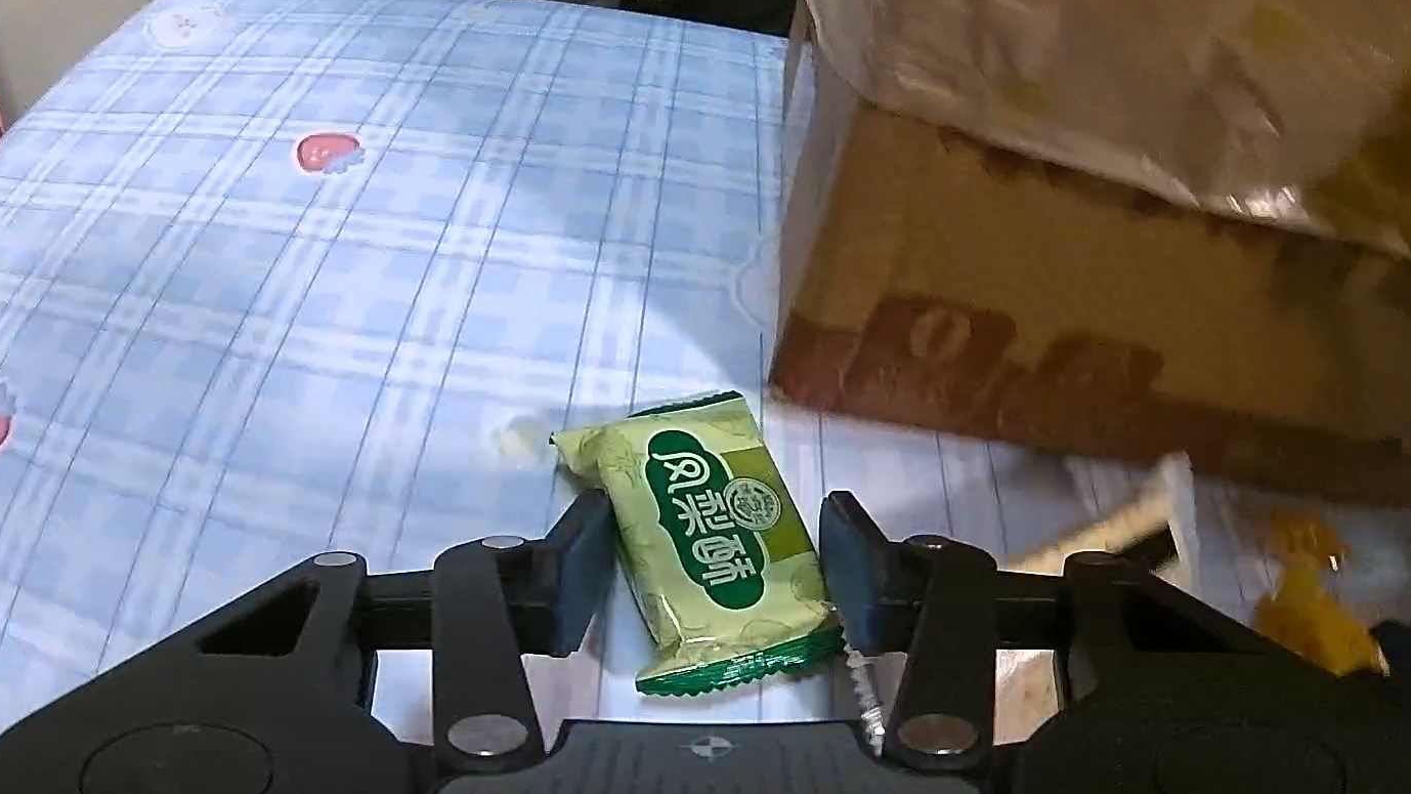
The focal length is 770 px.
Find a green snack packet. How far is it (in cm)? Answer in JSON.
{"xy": [721, 562], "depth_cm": 15.3}
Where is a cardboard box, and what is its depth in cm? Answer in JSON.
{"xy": [960, 285], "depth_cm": 16.2}
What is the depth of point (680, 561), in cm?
15.2
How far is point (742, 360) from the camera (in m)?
0.22
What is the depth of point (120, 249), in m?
0.21
